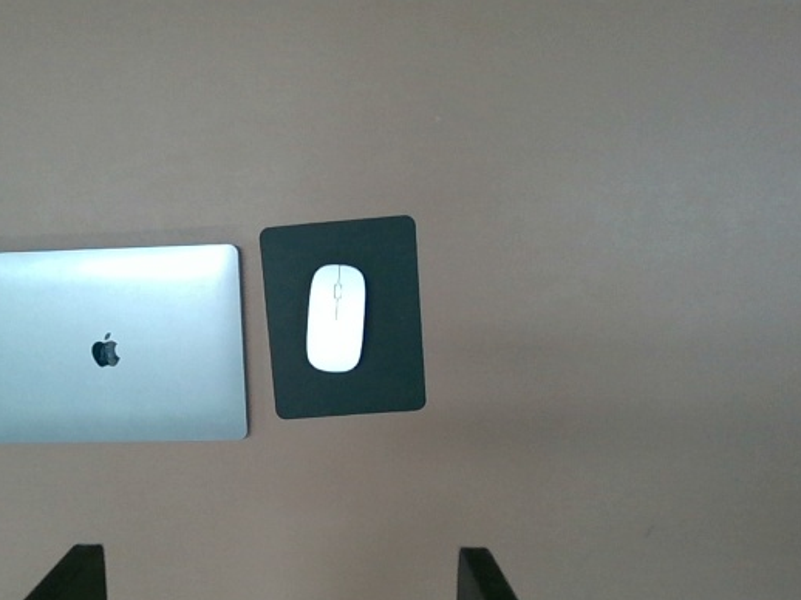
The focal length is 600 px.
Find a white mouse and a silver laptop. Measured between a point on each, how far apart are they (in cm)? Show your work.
White mouse: at (336, 310), depth ~ 63.0 cm
Silver laptop: at (102, 345), depth ~ 64.9 cm
Offset in the image plane ~ 25.5 cm
Depth offset = 64.9 - 63.0 = 1.9 cm
Total distance = sqrt(offset in the image plane**2 + depth offset**2) = sqrt(25.5**2 + 1.9**2) = 25.6 cm
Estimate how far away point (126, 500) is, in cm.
68.2
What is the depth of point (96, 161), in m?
0.627
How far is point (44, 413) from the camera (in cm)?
66.5
